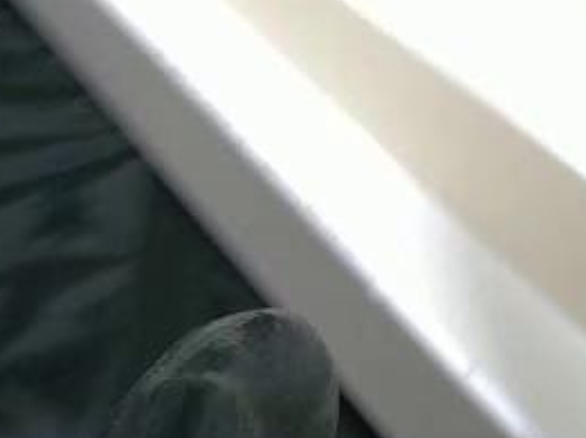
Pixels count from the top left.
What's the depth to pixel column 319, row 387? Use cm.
9.5
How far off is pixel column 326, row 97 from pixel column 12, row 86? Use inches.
3.3
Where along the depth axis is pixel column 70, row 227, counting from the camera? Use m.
0.196
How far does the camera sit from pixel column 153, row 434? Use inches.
2.8
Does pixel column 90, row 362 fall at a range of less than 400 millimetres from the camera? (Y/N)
Y
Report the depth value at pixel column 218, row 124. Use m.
0.188
